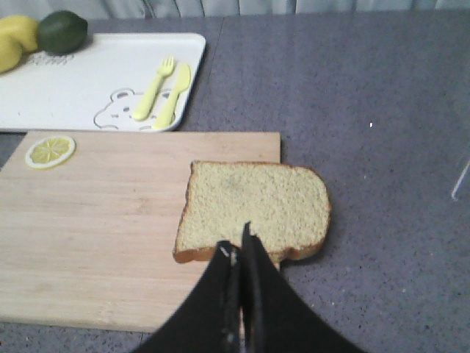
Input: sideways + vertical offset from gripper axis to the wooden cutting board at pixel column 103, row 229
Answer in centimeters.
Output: 13.4 to the left, 11.5 down
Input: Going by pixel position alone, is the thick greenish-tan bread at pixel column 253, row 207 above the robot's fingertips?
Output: yes
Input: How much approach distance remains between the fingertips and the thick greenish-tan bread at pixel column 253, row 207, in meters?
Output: 0.213
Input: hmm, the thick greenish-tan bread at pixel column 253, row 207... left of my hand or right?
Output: right
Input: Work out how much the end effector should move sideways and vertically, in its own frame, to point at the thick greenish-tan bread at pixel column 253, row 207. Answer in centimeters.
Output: 1.6 to the right, 8.6 down
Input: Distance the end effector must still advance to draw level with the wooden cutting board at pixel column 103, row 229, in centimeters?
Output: 22.1
